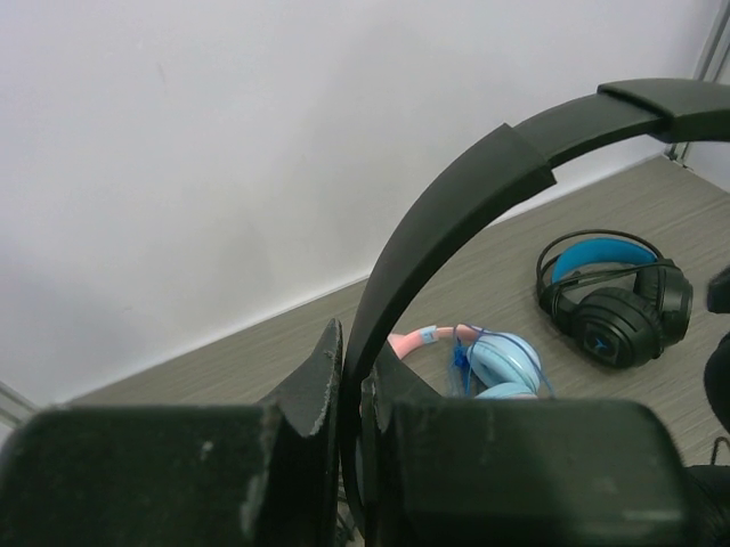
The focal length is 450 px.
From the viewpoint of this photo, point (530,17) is 570 mm away.
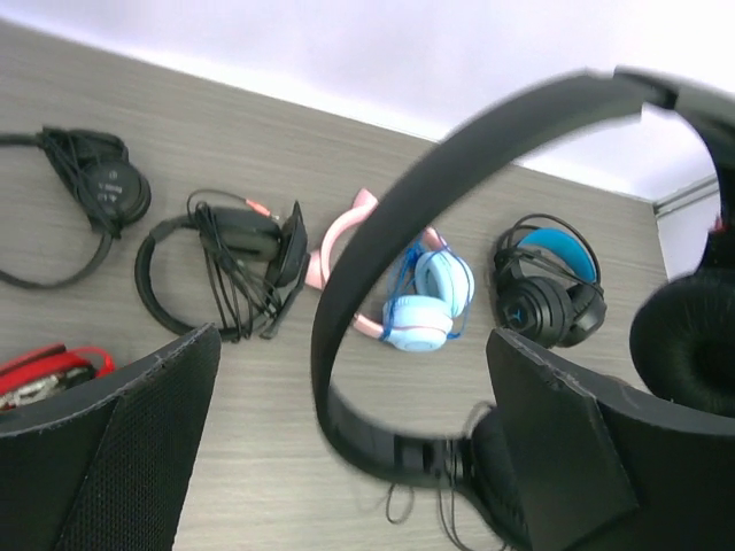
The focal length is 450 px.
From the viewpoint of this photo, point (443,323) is 544 mm away.
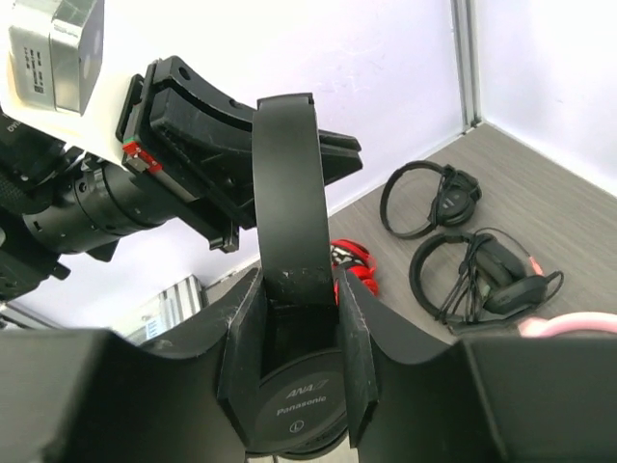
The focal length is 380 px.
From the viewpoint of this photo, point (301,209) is 128 mm away.
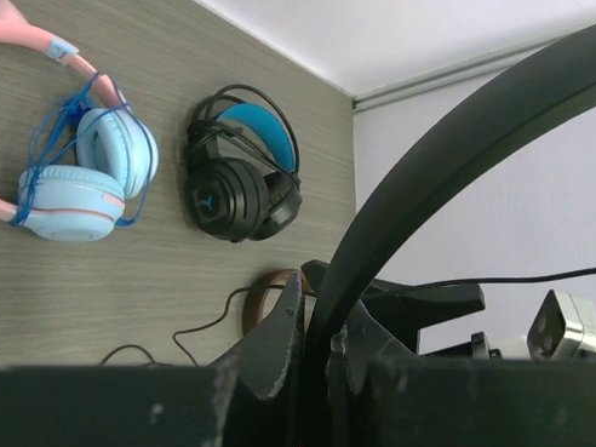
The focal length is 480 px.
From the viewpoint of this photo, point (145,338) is 532 mm away.
